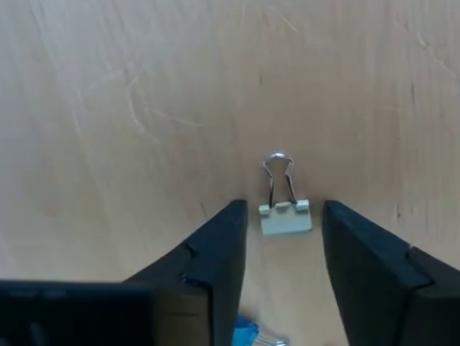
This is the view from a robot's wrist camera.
1. Say the depth of the small pale binder clip at (284, 217).
About 0.095 m.
